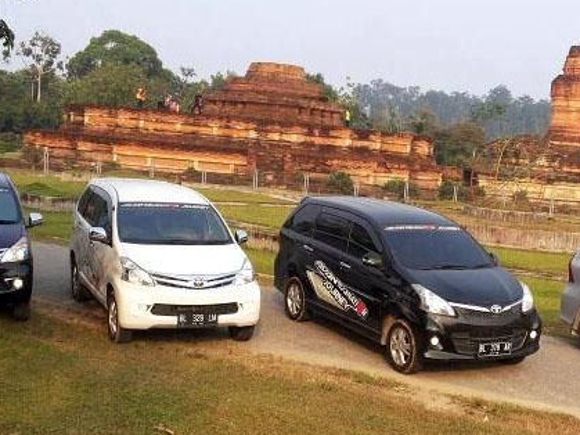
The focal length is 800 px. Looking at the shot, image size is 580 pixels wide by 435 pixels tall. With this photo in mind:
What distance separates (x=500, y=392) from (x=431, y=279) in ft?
4.27

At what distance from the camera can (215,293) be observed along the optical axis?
8224mm

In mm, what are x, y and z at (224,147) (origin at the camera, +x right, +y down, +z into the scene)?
(-3048, -3325, 38500)

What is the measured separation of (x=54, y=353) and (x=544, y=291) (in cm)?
877

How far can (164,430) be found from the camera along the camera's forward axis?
579 centimetres

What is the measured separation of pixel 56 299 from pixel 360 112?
67379 millimetres

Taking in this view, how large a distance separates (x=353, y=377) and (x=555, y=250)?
13.8 m

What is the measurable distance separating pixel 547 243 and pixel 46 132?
1048 inches

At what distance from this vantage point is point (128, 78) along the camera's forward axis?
200 ft

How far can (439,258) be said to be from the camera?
8.61m

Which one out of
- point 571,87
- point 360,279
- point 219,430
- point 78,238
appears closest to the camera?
point 219,430

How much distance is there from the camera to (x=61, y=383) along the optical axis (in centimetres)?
685

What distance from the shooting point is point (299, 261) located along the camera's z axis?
9.98 meters

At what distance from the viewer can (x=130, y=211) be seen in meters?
9.25

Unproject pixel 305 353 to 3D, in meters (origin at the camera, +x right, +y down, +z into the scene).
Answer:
(0.17, 1.44, 8.47)

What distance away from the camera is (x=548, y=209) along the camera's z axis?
35.6 m

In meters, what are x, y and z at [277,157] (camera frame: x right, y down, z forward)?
(-0.57, -2.92, 38.94)

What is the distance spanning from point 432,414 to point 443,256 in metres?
2.46

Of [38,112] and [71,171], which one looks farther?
[38,112]

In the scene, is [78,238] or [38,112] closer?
[78,238]

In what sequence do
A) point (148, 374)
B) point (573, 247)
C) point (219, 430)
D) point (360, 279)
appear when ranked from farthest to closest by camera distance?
point (573, 247), point (360, 279), point (148, 374), point (219, 430)

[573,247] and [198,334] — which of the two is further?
[573,247]

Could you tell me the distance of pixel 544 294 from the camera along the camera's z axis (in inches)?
522
